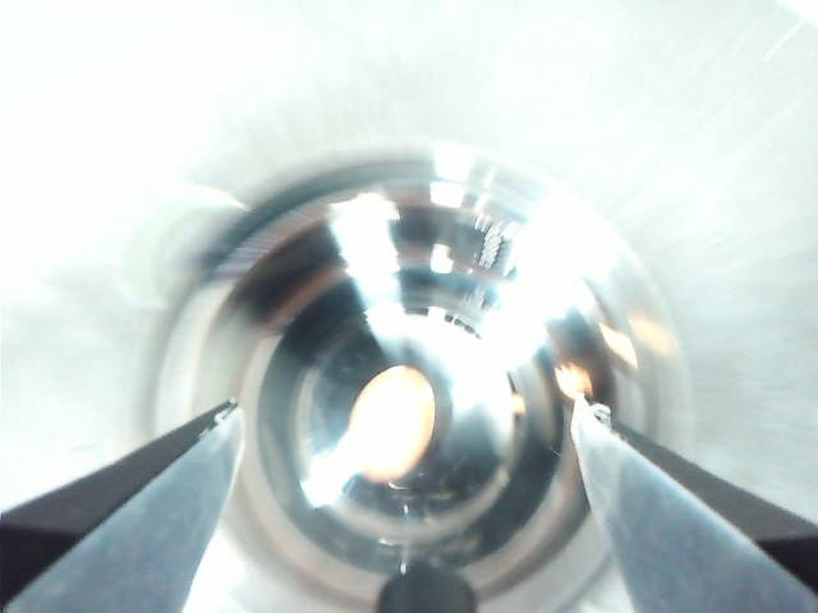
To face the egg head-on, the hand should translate 17mm left and 115mm down.
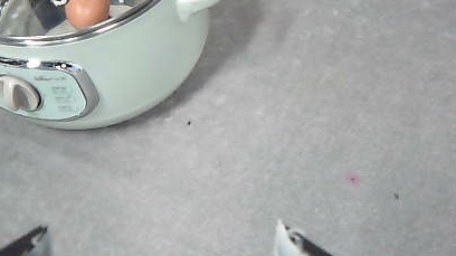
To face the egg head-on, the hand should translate 75mm left and 22mm up.
